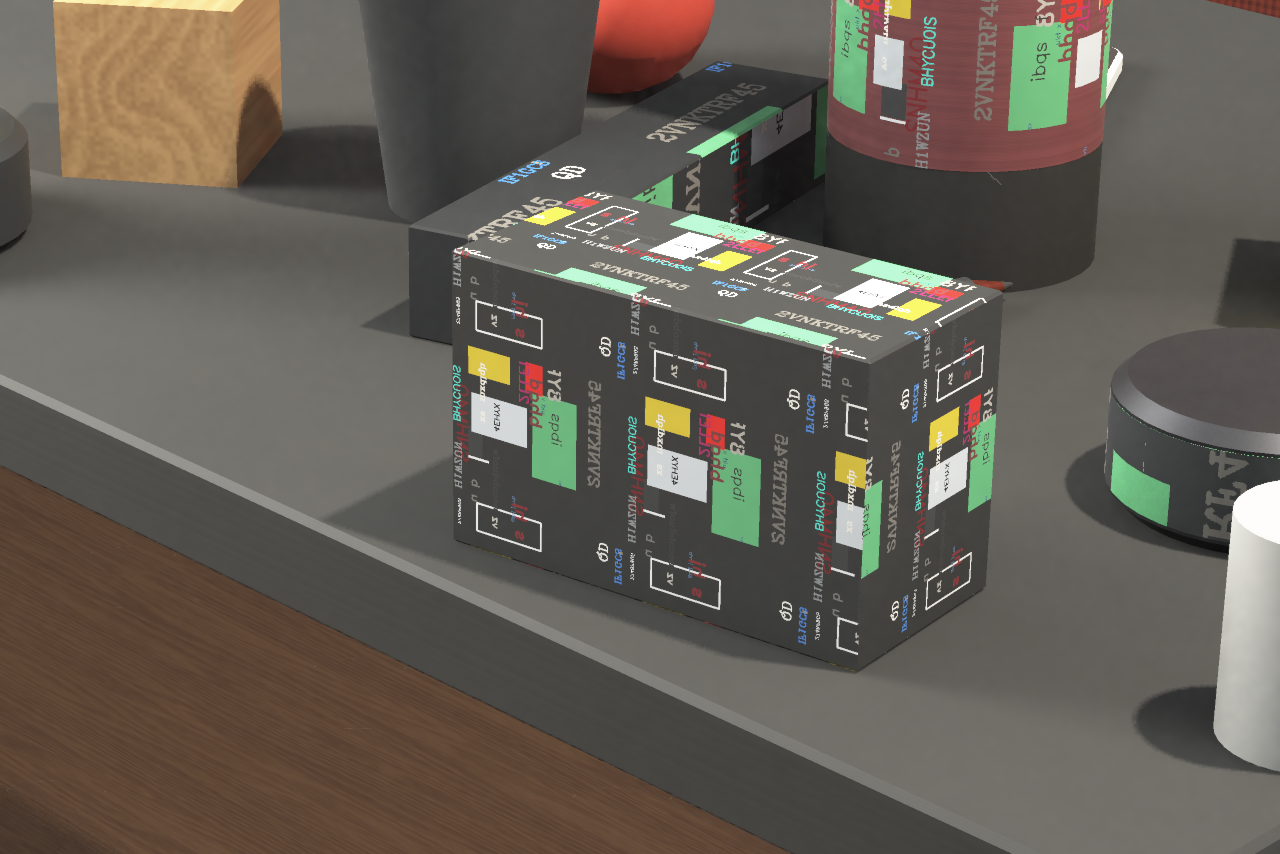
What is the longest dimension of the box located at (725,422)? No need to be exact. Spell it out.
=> Six inches
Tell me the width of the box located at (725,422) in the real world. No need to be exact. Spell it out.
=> Four inches
